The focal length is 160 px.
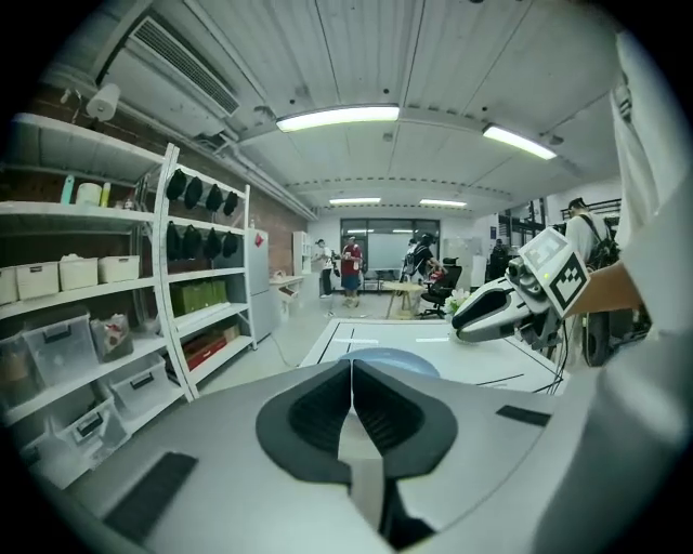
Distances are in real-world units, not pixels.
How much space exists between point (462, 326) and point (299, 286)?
3899mm

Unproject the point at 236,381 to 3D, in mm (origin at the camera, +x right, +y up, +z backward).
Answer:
(-1136, -1023, -1275)

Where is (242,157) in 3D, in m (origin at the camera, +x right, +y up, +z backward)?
(-1.491, 1.648, -1.697)

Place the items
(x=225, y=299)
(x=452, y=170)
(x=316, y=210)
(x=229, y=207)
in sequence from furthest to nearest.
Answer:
(x=316, y=210) > (x=452, y=170) > (x=225, y=299) > (x=229, y=207)

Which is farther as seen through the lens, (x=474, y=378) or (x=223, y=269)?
(x=223, y=269)

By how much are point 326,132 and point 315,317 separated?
3.191 m

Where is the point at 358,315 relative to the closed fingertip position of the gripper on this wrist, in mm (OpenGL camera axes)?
(144, -721, -3248)

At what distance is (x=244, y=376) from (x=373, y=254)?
4.720 m

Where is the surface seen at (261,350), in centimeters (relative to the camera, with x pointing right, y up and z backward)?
(-118.2, -94.5, -190.4)

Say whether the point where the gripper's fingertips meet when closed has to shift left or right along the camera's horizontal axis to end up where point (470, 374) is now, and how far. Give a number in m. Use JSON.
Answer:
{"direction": "right", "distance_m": 0.327}

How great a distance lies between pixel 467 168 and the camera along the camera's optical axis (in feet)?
8.169

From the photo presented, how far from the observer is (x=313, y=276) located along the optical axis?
459.2 cm

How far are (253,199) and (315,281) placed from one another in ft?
8.804

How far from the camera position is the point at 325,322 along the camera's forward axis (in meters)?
2.964

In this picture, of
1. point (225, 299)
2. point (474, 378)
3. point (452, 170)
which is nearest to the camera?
point (474, 378)

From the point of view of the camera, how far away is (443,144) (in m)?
1.958

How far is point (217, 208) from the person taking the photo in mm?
1225

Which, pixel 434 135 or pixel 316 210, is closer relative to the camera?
pixel 434 135

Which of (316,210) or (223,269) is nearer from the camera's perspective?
(223,269)

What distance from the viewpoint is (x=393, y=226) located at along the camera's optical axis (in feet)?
16.934

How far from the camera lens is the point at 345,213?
17.347ft

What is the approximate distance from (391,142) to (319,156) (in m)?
1.251

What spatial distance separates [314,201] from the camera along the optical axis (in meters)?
4.822

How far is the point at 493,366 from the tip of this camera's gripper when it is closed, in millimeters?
543

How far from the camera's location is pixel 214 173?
172.4 centimetres

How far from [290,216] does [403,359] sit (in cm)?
481.4

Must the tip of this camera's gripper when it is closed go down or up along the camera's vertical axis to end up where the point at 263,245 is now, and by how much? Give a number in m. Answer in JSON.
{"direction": "up", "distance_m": 0.527}
